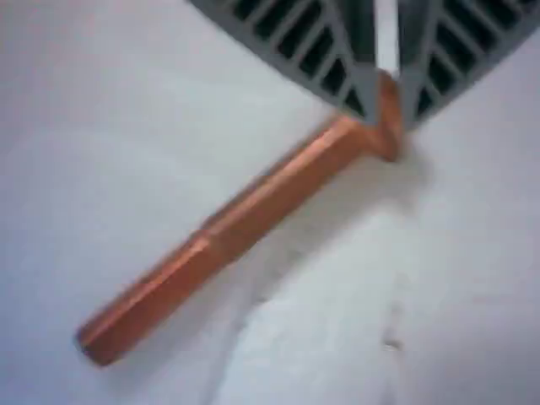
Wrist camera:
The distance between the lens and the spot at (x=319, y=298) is 0.190m.
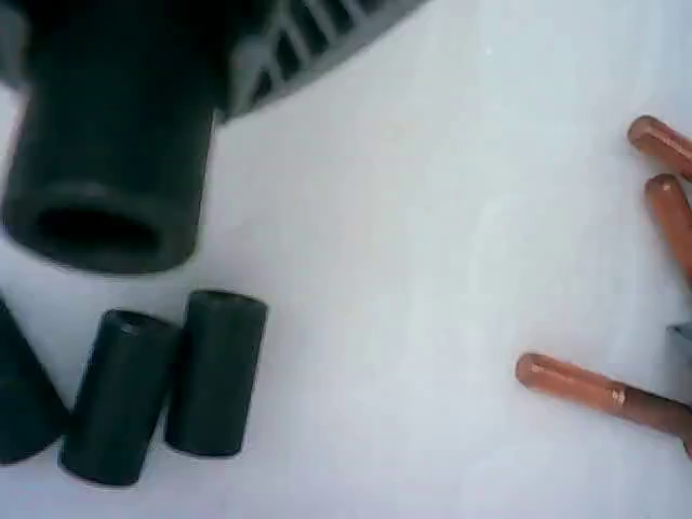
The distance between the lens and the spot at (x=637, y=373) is 0.199m.
